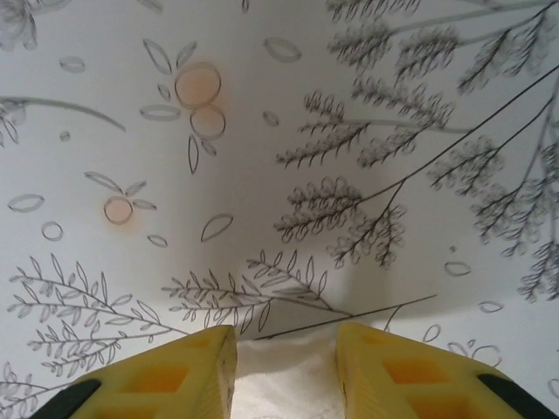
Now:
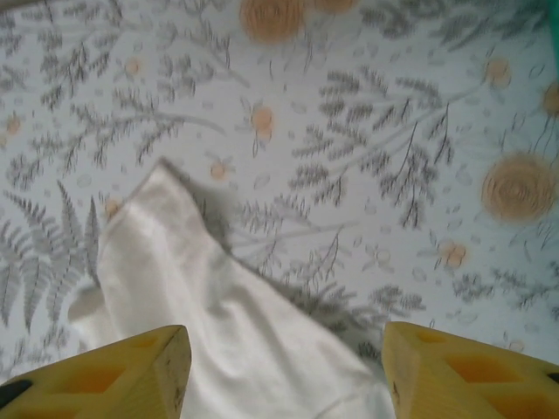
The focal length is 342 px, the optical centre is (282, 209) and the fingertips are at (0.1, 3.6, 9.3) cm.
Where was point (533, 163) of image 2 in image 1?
out of view
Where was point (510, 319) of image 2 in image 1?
out of view
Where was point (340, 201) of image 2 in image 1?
[390, 253]
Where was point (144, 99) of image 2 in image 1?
out of view
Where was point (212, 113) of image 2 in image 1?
[87, 83]
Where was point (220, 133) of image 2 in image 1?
[112, 124]
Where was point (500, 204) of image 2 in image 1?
out of view
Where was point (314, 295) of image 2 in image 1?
out of view
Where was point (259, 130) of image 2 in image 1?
[197, 113]
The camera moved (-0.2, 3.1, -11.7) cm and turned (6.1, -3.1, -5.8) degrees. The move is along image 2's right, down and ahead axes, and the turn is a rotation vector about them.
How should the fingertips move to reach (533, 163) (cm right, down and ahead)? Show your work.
Match in image 1: out of view, so can't triangulate
Estimated depth ≈ 19.4 cm
Right of the camera ≈ 14.5 cm
Down from the camera ≈ -2.6 cm
Offset = (right, down, depth) - fingertips = (14.5, -2.6, 19.4) - (0.1, 3.6, 9.3) = (14.4, -6.2, 10.1) cm
Would the fingertips close on that exact spot? no
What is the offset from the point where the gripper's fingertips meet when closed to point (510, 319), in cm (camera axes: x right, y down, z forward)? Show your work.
Match in image 1: out of view, so can't triangulate
Estimated depth ≈ 20.0 cm
Right of the camera ≈ 13.6 cm
Down from the camera ≈ 6.5 cm
Offset = (right, down, depth) - fingertips = (13.6, 6.5, 20.0) - (0.1, 3.6, 9.3) = (13.5, 2.9, 10.7) cm
Would the fingertips close on that exact spot? no
